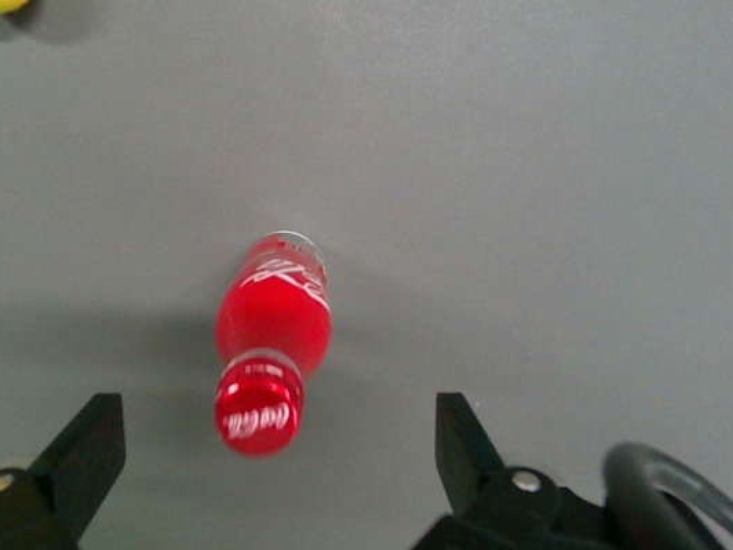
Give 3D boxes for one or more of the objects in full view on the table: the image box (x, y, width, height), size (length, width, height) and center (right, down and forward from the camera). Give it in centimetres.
1. red soda bottle: [215, 232, 116, 224], [4.4, 3.7, 18.7], [-4.1, 1.1, 24.2] cm

